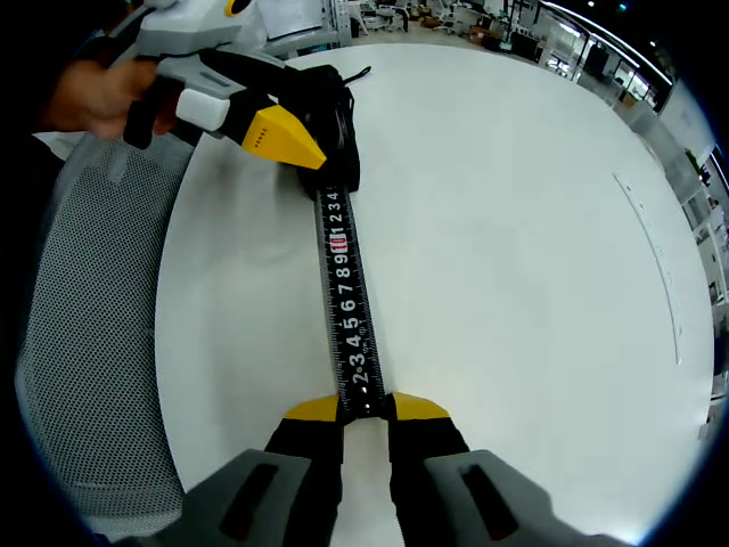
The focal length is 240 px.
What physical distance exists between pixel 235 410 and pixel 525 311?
20.1 centimetres

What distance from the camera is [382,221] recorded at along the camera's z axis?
0.524 ft

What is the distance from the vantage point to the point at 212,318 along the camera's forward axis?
0.473 feet

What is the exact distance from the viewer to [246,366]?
0.434 feet

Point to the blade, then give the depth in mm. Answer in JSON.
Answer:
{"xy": [344, 309], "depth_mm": 126}

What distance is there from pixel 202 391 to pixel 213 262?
0.319 ft

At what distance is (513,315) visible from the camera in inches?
5.26

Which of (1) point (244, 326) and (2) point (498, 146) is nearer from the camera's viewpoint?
(1) point (244, 326)

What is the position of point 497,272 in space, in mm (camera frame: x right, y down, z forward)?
(85, -6, 143)

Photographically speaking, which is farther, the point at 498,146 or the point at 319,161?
the point at 498,146

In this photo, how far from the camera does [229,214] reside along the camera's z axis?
17.3cm

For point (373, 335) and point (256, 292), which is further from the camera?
point (256, 292)

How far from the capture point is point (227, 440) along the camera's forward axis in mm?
115

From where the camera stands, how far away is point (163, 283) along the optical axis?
6.18 inches

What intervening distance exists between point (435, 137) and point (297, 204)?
0.459 feet

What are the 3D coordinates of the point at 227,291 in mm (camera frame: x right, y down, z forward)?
(-100, 7, 150)

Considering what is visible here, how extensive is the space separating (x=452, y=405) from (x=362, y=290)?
8.5cm

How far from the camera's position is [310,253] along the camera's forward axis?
155 millimetres
